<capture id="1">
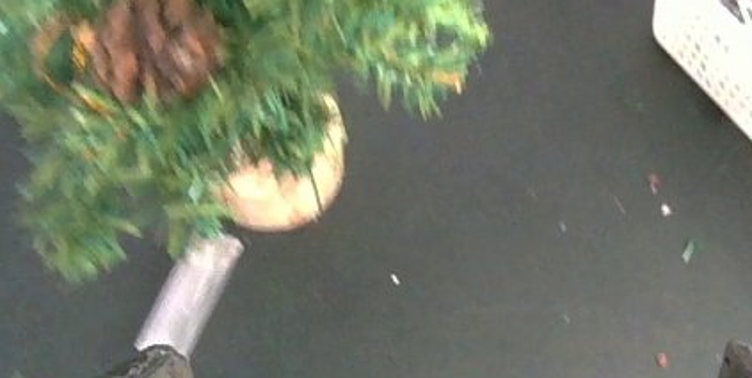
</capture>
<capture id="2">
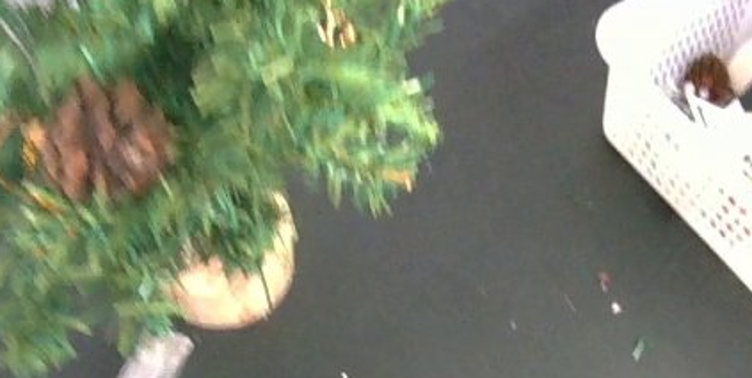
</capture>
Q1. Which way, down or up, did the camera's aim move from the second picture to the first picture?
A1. Down.

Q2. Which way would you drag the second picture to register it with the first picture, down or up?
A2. Up.

